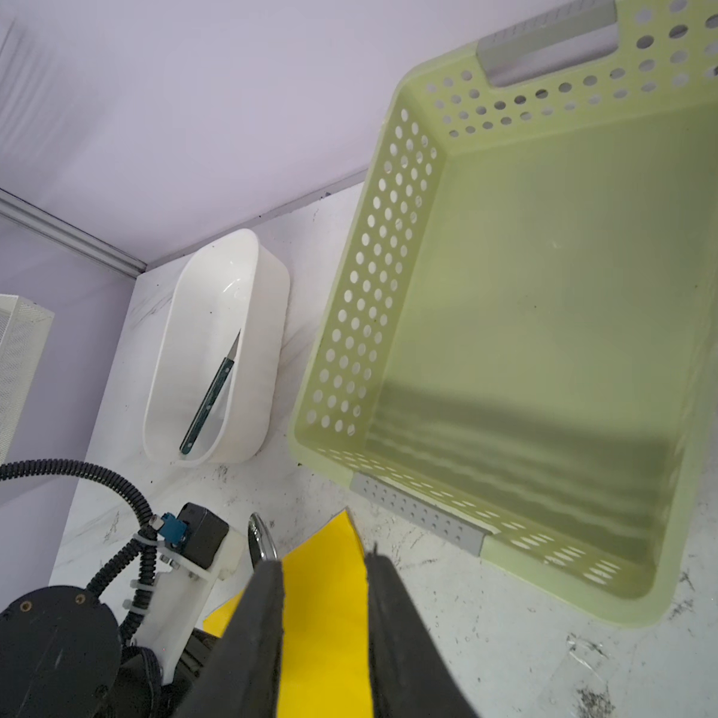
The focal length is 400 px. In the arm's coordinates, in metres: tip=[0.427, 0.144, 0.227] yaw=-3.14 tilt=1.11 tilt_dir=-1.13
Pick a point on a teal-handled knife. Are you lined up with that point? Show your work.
Teal-handled knife: pixel (203, 410)
Going straight down, the gripper lands at: (497, 573)
Offset right in the image ≈ -0.321 m
Offset up in the image ≈ 0.159 m
Image right, in the arm's axes = (cos(yaw), sin(yaw)) = (cos(-3.14), sin(-3.14)) = (-1.000, -0.002)
Image up, in the arm's axes = (-sin(yaw), cos(yaw)) = (0.002, -1.000)
Move = offset right × image right + offset up × image up = -0.321 × (-1.000, -0.002) + 0.159 × (0.002, -1.000) = (0.321, -0.158) m
New position = tip + move = (0.427, 0.144) + (0.321, -0.158) = (0.748, -0.014) m
Distance to move = √(0.321² + (-0.158)²) = 0.358 m
Lined up (within 0.02 m)? 0.358 ≥ 0.02, so no
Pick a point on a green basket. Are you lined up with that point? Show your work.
Green basket: pixel (511, 382)
Going straight down, the gripper lands at: (497, 573)
Offset right in the image ≈ 0.005 m
Offset up in the image ≈ 0.108 m
Image right, in the arm's axes = (cos(yaw), sin(yaw)) = (cos(-3.14), sin(-3.14)) = (-1.000, -0.002)
Image up, in the arm's axes = (-sin(yaw), cos(yaw)) = (0.002, -1.000)
Move = offset right × image right + offset up × image up = 0.005 × (-1.000, -0.002) + 0.108 × (0.002, -1.000) = (-0.005, -0.108) m
New position = tip + move = (0.427, 0.144) + (-0.005, -0.108) = (0.422, 0.036) m
Distance to move = √((-0.005)² + (-0.108)²) = 0.108 m
Lined up (within 0.02 m)? 0.108 ≥ 0.02, so no
